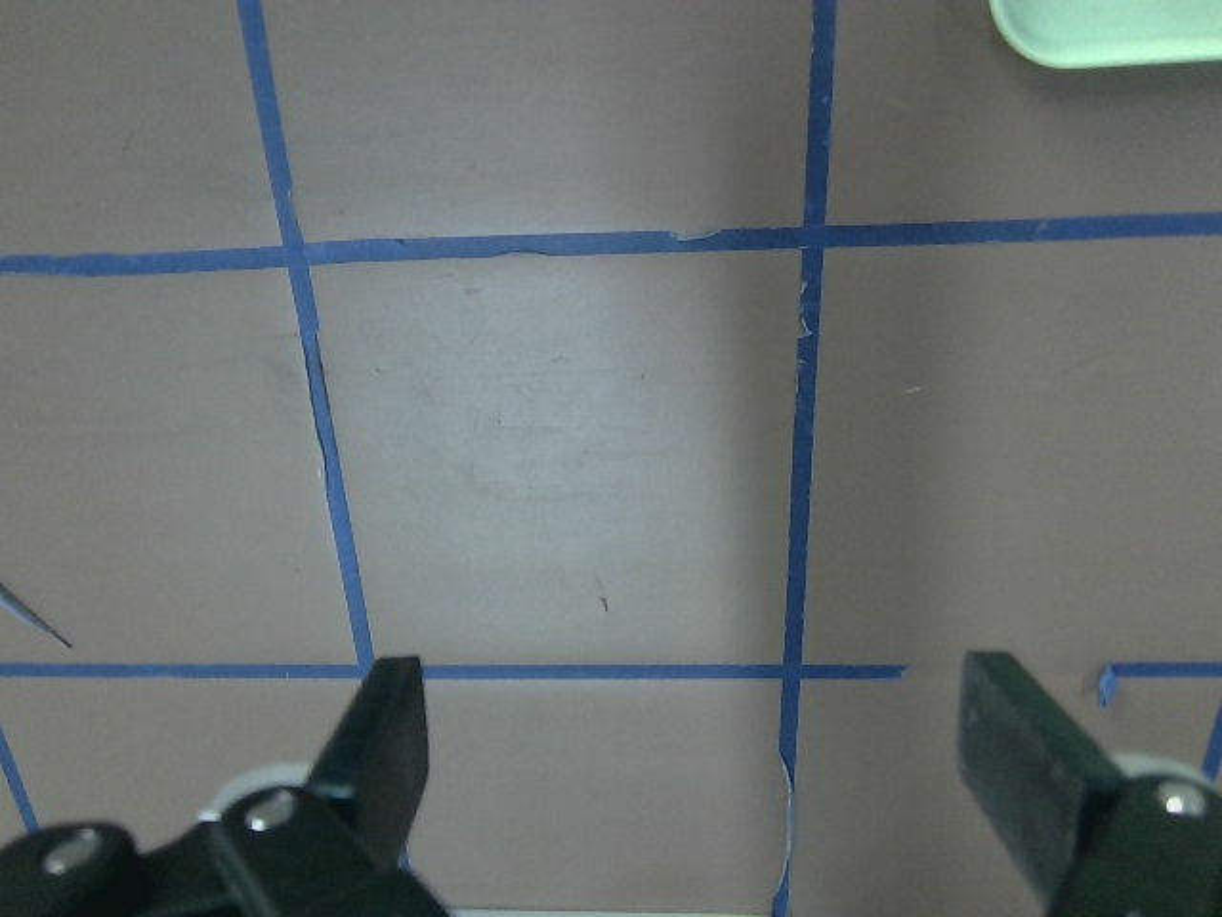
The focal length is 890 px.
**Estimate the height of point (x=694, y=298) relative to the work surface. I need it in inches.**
0.0 in

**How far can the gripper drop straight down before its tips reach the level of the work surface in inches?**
11.0 in

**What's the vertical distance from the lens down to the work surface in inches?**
16.2 in

